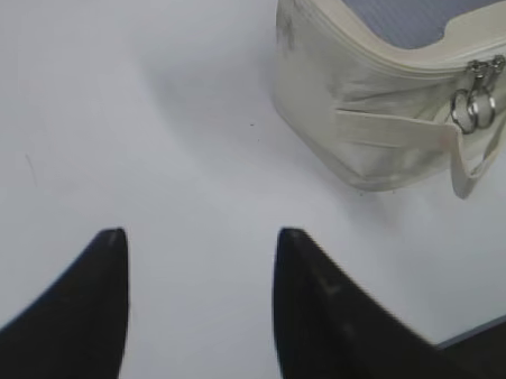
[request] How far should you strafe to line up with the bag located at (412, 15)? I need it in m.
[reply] right by 0.138 metres
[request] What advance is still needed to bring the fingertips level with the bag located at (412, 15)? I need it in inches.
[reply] 9.9 inches
